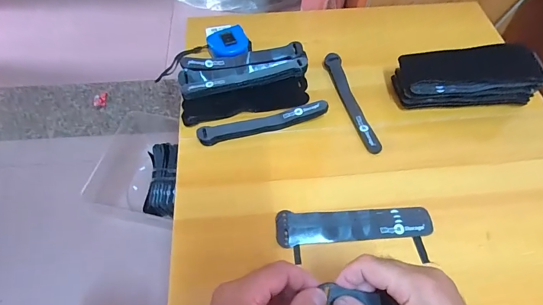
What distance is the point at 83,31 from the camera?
2.075m

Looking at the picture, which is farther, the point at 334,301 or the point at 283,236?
the point at 283,236

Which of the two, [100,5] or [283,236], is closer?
[283,236]

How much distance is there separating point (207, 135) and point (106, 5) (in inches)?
80.20

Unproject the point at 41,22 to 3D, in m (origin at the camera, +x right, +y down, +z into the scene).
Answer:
(-1.319, -0.743, 1.934)

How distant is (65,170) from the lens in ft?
3.619

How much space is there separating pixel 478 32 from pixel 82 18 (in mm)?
2158

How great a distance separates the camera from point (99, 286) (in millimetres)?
958

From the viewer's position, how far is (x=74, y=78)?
2.163m

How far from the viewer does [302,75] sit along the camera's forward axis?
535 millimetres

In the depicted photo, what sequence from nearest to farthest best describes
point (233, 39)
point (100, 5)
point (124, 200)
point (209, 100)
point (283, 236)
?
point (283, 236), point (209, 100), point (233, 39), point (124, 200), point (100, 5)

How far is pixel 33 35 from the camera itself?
1.962 metres

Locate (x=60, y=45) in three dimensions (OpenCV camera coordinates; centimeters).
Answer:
(-128.5, -64.9, 205.4)

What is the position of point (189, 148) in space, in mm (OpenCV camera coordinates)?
(-120, -6, 495)

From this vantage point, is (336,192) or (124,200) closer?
(336,192)

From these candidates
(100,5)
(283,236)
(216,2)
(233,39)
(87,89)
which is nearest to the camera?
(283,236)

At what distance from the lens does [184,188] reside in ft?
1.517

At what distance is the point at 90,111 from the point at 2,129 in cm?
29.2

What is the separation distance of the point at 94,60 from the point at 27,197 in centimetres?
140.1

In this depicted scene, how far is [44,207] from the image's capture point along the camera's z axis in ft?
3.390

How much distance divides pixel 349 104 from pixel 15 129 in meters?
1.168

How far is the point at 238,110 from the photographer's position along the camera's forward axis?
1.739 ft

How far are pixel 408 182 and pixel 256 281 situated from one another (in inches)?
11.39
